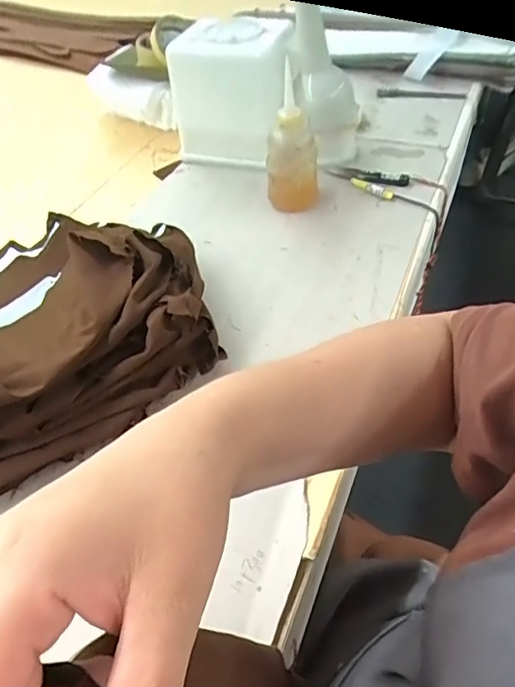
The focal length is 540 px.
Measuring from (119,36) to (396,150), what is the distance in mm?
582

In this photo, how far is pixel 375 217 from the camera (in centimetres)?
66.5

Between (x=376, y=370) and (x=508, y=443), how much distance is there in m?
0.076

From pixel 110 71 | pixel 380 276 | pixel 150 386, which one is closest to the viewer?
pixel 150 386

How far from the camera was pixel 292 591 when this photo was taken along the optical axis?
37.6 cm

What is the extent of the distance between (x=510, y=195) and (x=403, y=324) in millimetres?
2077

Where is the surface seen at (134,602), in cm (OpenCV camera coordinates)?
(-3.5, 7.3, 15.4)

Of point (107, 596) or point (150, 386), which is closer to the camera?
point (107, 596)

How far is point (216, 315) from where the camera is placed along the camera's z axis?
55.2 centimetres

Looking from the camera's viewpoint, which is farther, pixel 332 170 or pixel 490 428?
pixel 332 170

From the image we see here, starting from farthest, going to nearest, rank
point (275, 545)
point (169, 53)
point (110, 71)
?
point (110, 71) > point (169, 53) > point (275, 545)

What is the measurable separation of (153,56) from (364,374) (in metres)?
0.697

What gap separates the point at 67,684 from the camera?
16.2 centimetres

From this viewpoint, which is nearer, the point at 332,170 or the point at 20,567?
the point at 20,567

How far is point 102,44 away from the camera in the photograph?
103.3 cm

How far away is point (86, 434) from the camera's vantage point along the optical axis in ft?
1.511

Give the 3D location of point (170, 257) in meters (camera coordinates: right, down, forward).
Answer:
(-0.085, -0.084, 0.529)

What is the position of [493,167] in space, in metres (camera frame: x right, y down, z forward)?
(1.038, -0.774, 2.397)

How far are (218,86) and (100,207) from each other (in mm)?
259

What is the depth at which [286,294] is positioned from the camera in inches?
22.92

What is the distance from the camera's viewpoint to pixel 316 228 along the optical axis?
2.179 ft

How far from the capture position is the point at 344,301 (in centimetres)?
58.3
